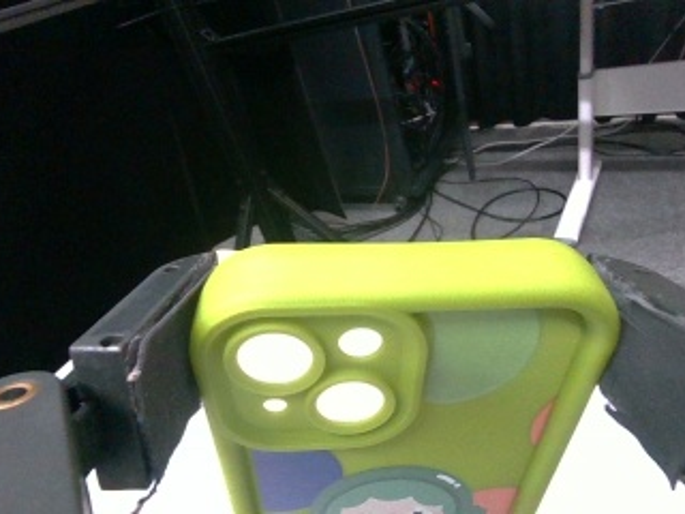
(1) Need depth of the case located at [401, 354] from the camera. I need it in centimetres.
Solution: Depth: 7.8 cm.
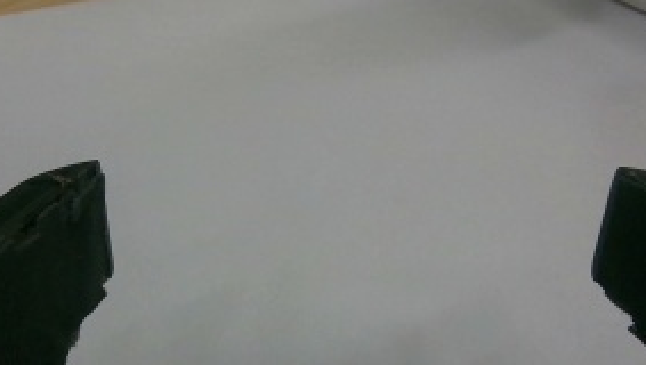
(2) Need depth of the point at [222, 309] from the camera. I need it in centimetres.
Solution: Depth: 18.6 cm.
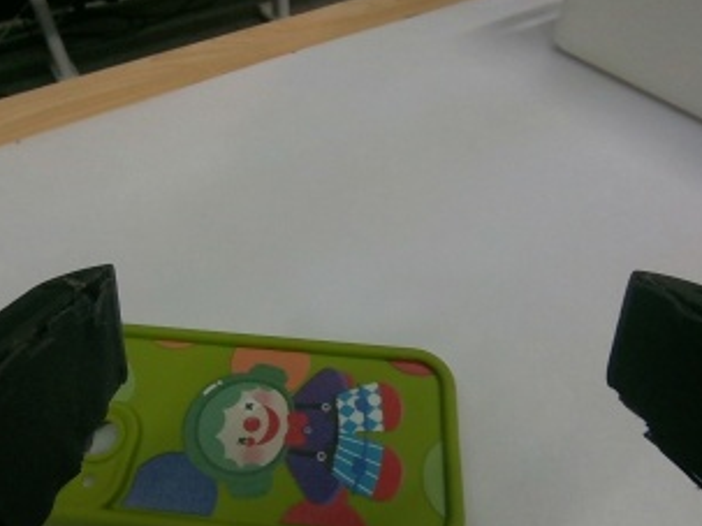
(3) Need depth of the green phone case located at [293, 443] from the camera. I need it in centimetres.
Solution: Depth: 17.1 cm.
